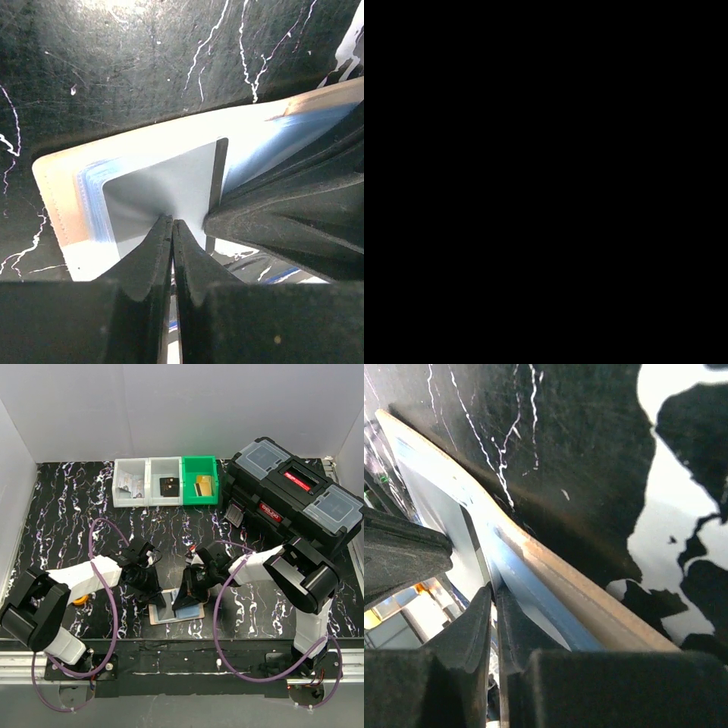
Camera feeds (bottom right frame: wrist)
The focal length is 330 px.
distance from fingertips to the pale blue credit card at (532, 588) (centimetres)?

5.6

